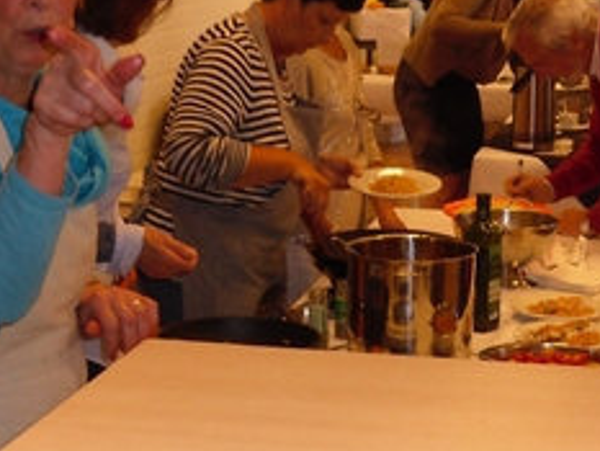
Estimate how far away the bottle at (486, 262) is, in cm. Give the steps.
Edge pixels: (482, 193), (486, 332)
Real span ≈ 28.8 cm
Apparent span = sqrt((486 - 482)^2 + (332 - 193)^2) = 139 px
Focal length ≈ 1610 px
Distance from the camera = focal length * real span / apparent span = 1610 * 28.8 / 139 = 333.6 cm
